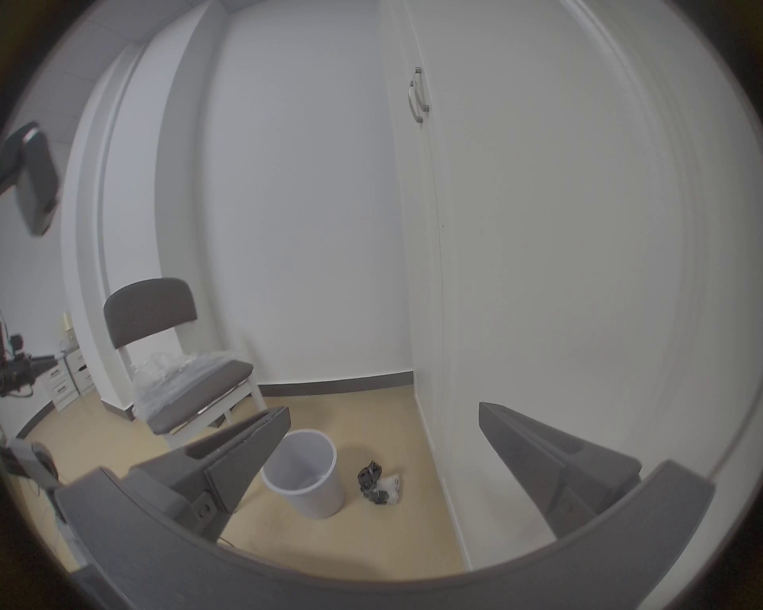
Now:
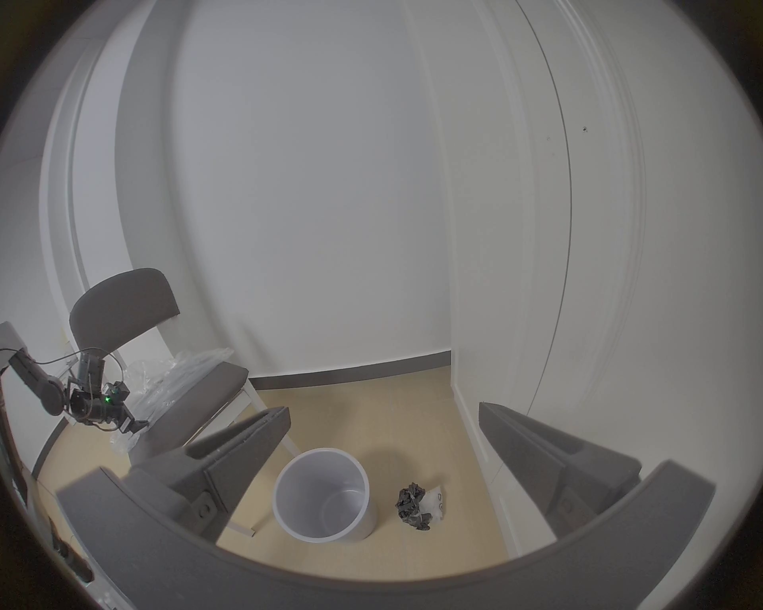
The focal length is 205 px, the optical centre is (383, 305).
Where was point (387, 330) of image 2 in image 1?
[364, 349]
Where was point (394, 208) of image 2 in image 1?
[374, 253]
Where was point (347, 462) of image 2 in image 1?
[322, 441]
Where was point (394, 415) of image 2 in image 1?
[366, 421]
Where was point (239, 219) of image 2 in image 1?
[254, 250]
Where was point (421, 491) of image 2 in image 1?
[378, 468]
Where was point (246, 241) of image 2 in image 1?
[257, 268]
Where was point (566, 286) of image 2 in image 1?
[444, 310]
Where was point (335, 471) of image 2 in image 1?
[312, 453]
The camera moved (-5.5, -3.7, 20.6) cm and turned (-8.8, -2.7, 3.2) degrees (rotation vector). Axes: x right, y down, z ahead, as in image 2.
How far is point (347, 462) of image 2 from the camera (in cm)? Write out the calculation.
Match in image 1: (322, 441)
Lens distortion: too large to triangulate
Depth by eye ~ 42.7 cm
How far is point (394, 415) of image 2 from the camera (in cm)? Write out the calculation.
Match in image 1: (366, 421)
Lens distortion: too large to triangulate
Depth by eye ~ 76.6 cm
